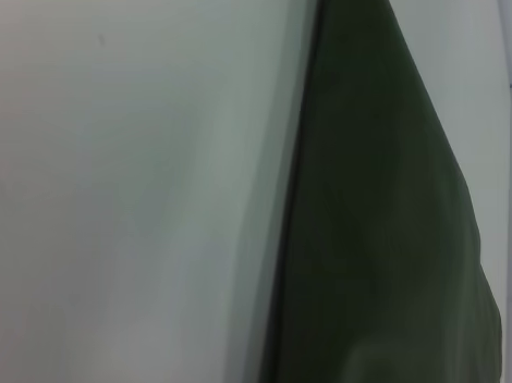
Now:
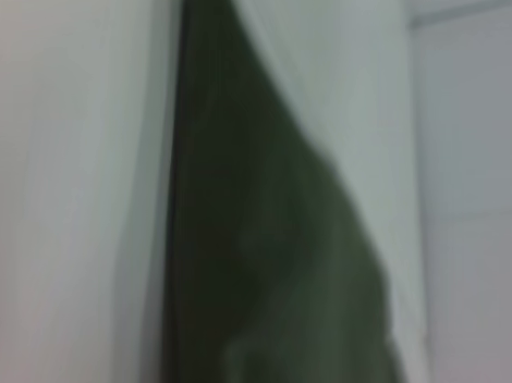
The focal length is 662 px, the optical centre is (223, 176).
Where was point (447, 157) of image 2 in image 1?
out of view
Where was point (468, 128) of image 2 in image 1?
out of view
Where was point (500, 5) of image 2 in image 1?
out of view
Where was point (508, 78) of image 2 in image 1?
out of view
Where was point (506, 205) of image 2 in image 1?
out of view
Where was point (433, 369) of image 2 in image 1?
out of view
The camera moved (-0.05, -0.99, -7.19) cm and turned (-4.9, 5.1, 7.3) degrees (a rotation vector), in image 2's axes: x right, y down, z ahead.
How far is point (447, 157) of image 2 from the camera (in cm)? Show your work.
Same point in image 1: out of view, so can't triangulate
Estimated depth ≈ 105.3 cm
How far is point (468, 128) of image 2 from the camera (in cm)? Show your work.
Same point in image 1: out of view, so can't triangulate
Estimated depth ≈ 105.6 cm
